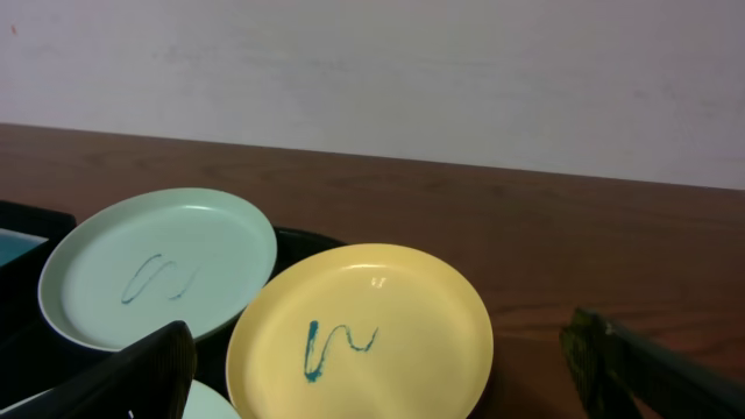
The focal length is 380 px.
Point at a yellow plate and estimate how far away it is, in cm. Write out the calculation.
Position in the image: (361, 332)
Edges: (234, 331), (491, 331)
Apparent size = 491 - 234 = 257 px
Actual size ≈ 18.2 cm
Distance from the camera = focal length * actual size / apparent size = 380 * 18.2 / 257 = 26.9 cm
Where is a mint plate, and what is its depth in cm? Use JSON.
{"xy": [157, 268], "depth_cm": 33.5}
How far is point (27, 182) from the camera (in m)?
0.493
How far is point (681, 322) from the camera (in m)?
0.328
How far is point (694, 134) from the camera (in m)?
0.537
